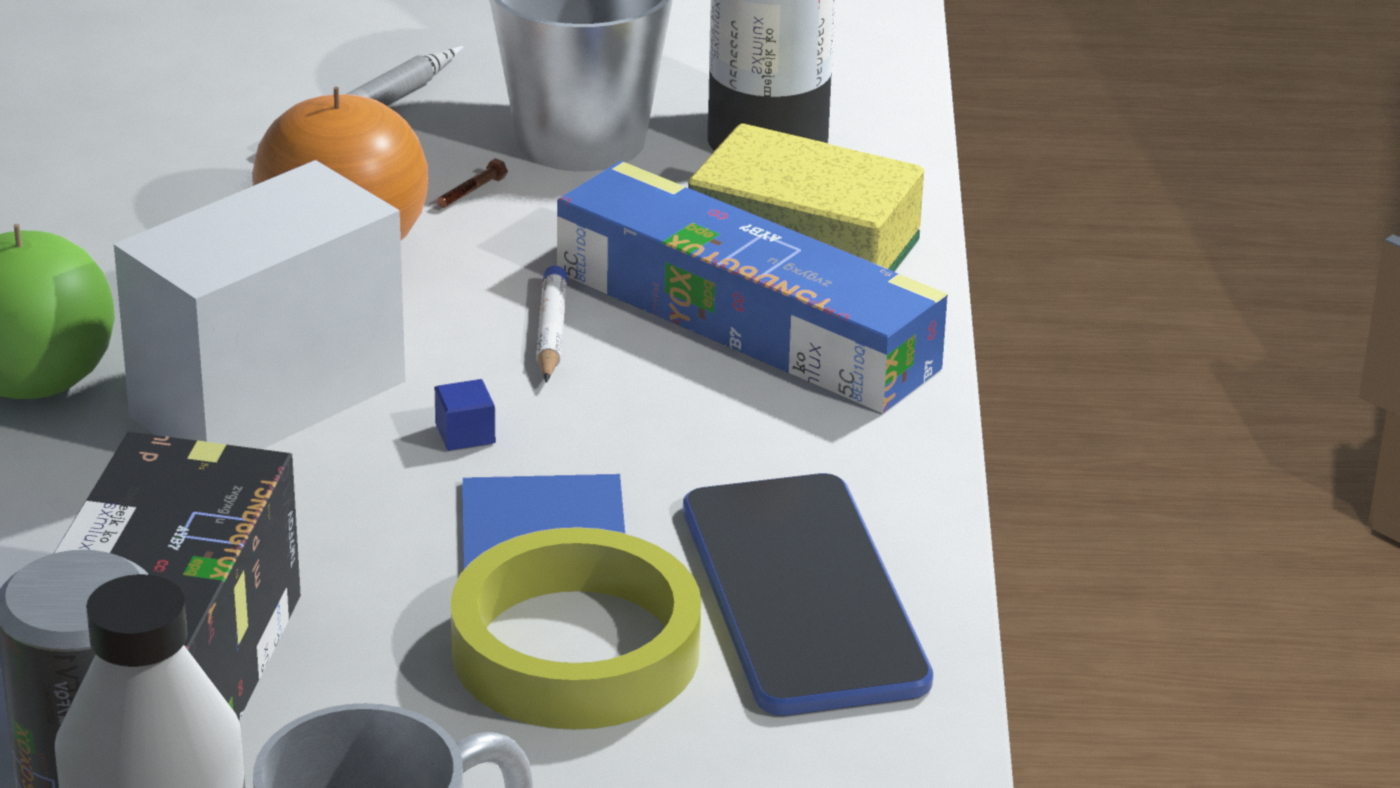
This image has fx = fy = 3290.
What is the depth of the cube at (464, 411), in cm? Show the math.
Actual size: about 2.8 cm
Edges: (460, 382), (470, 447)
Apparent size = sqrt((470 - 460)^2 + (447 - 382)^2) = 66 px
Depth = focal length * actual size / apparent size = 3290 * 2.8 / 66 = 139.6 cm
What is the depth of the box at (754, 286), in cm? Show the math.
Actual size: about 19.2 cm
Edges: (557, 206), (942, 364)
Apparent size = sqrt((942 - 557)^2 + (364 - 206)^2) = 416 px
Depth = focal length * actual size / apparent size = 3290 * 19.2 / 416 = 151.8 cm
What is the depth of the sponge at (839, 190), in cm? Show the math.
Actual size: about 10.0 cm
Edges: (722, 143), (920, 223)
Apparent size = sqrt((920 - 722)^2 + (223 - 143)^2) = 214 px
Depth = focal length * actual size / apparent size = 3290 * 10.0 / 214 = 153.7 cm
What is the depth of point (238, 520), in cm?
123.1
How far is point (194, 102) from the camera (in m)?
1.65
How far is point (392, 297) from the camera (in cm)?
141.1
